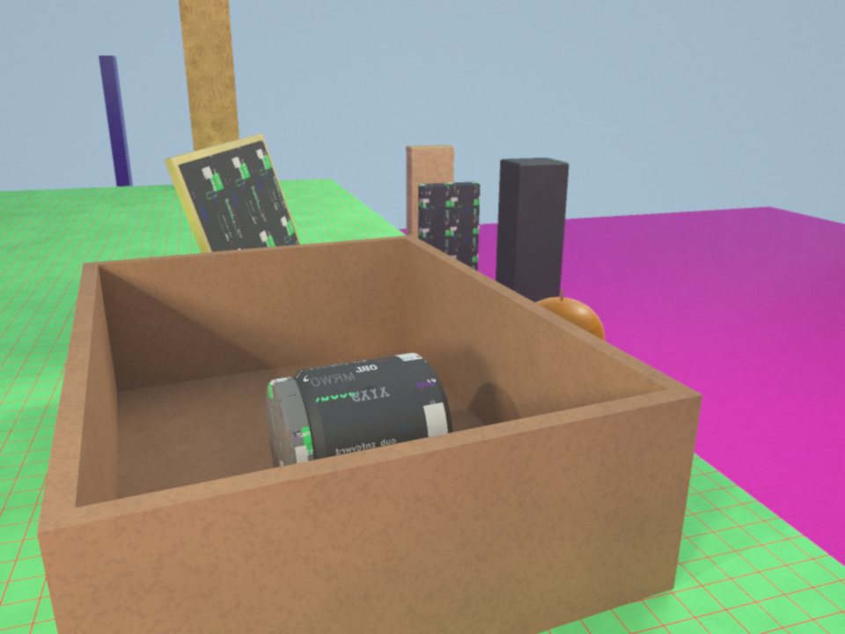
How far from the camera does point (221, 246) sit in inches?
30.41

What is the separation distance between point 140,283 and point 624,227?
16.192ft

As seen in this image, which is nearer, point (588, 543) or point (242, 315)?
point (588, 543)

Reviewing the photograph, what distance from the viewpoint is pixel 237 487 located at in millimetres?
274

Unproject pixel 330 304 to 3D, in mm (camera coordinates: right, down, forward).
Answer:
(-89, -12, 680)

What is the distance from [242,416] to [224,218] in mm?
300

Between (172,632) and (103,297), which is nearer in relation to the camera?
(172,632)

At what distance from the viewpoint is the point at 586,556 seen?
0.358m

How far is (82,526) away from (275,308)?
16.43 inches

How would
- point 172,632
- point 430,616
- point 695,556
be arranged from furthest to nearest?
point 695,556, point 430,616, point 172,632

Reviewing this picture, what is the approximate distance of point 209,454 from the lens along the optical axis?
0.524 m

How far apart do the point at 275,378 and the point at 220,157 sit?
0.319m

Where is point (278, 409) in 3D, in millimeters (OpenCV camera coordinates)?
(-87, 56, 425)

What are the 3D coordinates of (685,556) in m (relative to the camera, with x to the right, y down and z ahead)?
(0.158, 0.144, 0.421)

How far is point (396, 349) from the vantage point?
72.4 centimetres

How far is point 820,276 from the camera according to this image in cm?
393.5

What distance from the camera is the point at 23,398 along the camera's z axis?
24.43 inches

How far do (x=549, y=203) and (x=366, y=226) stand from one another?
0.659 m

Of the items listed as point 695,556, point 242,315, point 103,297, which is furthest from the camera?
point 242,315

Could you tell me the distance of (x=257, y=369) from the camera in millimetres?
672

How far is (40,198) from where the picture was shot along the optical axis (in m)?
1.602

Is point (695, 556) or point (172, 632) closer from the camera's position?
point (172, 632)

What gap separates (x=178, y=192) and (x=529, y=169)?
118.4 cm
